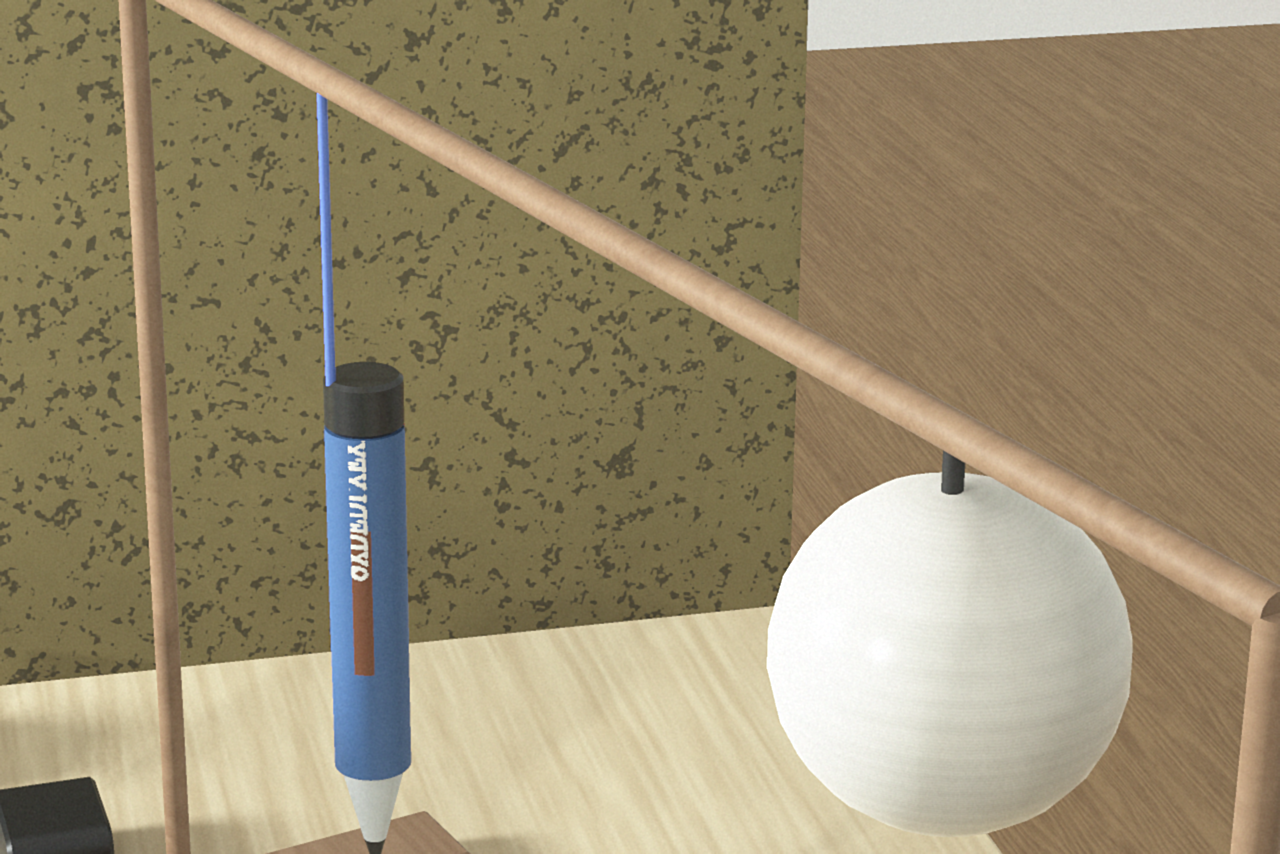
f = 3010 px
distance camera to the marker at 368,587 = 65 centimeters
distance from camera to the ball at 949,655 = 43 centimeters
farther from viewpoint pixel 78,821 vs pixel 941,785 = pixel 78,821
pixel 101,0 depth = 93 centimeters
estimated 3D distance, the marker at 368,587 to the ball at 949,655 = 25 centimeters
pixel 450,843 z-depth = 82 centimeters
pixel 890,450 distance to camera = 359 centimeters
